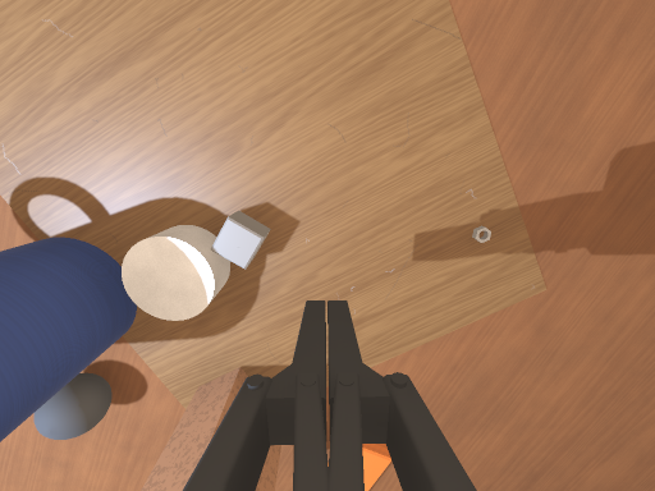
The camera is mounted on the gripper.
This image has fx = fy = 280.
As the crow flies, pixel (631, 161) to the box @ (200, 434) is 12.7 inches.
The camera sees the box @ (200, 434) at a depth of 6.9 inches.
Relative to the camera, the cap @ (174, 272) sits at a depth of 6.7 inches.
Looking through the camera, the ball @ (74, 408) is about 7.6 inches away.
